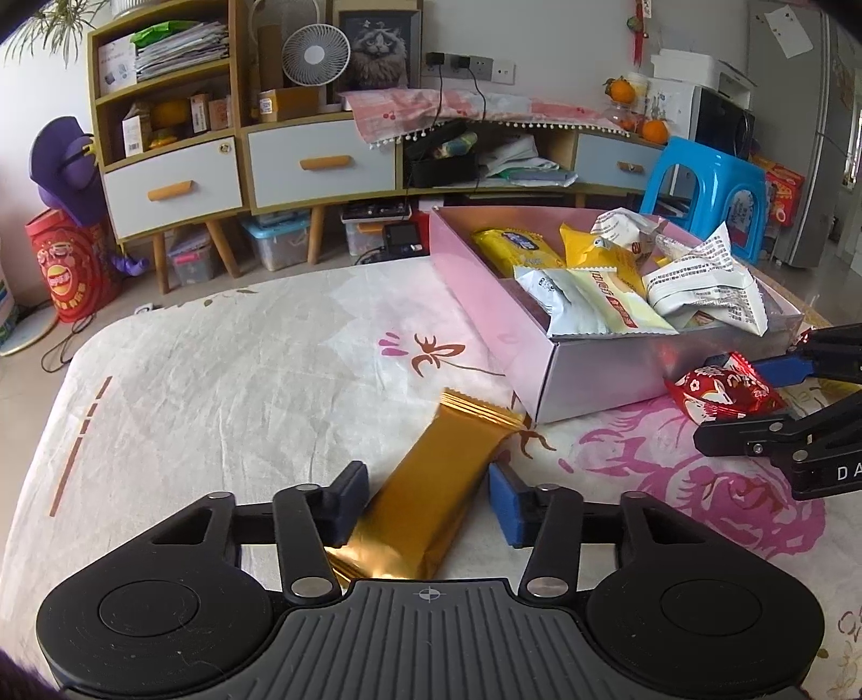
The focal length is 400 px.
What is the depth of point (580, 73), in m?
1.084
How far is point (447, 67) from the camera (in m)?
0.986
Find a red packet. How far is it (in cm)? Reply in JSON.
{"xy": [722, 393], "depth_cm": 16.1}
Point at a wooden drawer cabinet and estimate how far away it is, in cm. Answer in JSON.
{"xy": [324, 162], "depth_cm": 85.1}
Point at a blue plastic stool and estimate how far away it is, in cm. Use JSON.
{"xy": [711, 183], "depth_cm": 81.9}
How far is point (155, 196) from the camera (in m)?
0.737
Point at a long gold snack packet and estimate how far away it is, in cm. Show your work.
Position in the image: (431, 485)
Endpoints: (393, 472), (462, 523)
Size in the image = sqrt((462 - 393)**2 + (523 - 472)**2) = 86 px
Real size ~ 3.3 cm
Distance from the camera = focal length * real size / size in the image = 400 * 3.3 / 86 = 15.3 cm
